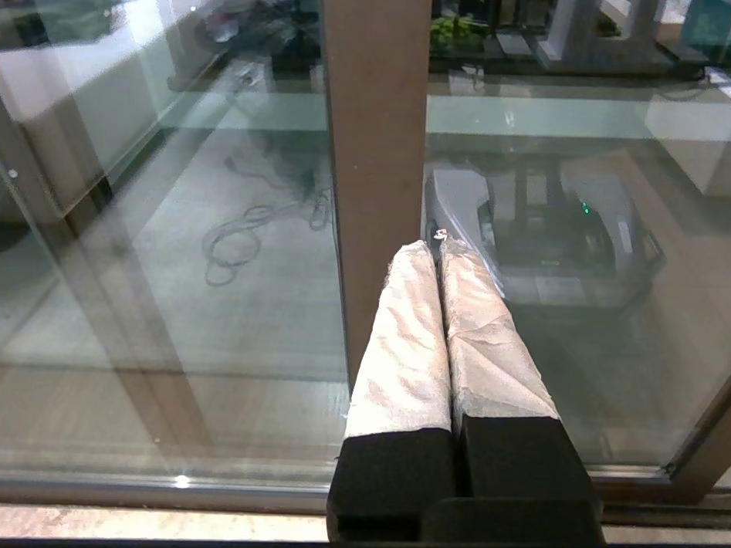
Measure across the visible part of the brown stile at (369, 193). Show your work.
Real size ~ 8.3 cm
Endpoints: (334, 193), (421, 193)
Apparent size = 421 - 334 = 87 px
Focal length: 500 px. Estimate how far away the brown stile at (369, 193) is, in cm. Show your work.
Distance from the camera = focal length * real size / apparent size = 500 * 8.3 / 87 = 47.7 cm
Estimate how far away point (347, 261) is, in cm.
55.0
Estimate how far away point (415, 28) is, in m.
0.382
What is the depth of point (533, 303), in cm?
66.4
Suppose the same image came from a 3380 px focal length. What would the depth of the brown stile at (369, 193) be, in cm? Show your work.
Distance from the camera = focal length * real size / apparent size = 3380 * 8.3 / 87 = 322.5 cm
